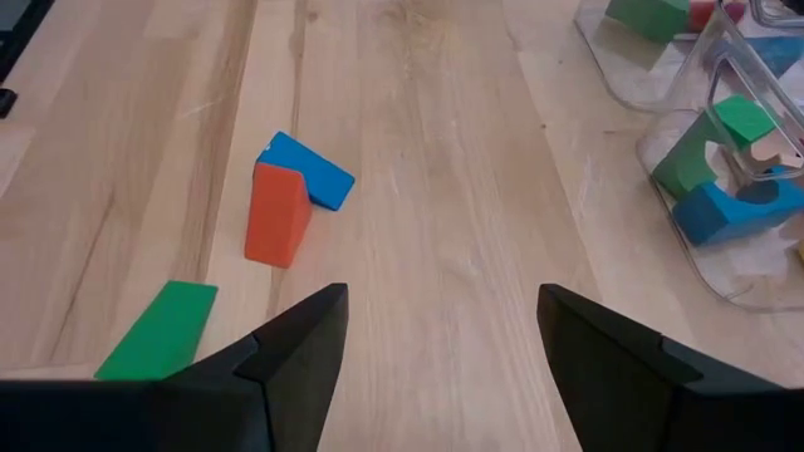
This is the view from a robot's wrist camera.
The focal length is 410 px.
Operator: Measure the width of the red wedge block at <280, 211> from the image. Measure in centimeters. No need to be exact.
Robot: 3 centimeters, roughly.
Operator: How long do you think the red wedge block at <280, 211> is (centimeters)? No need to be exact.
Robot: 6 centimeters, roughly.
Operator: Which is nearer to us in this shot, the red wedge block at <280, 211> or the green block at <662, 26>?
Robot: The red wedge block is in front.
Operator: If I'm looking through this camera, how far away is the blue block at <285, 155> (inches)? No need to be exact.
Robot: Depth: 10 inches.
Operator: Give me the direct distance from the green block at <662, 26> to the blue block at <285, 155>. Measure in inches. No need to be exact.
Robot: Around 14 inches.
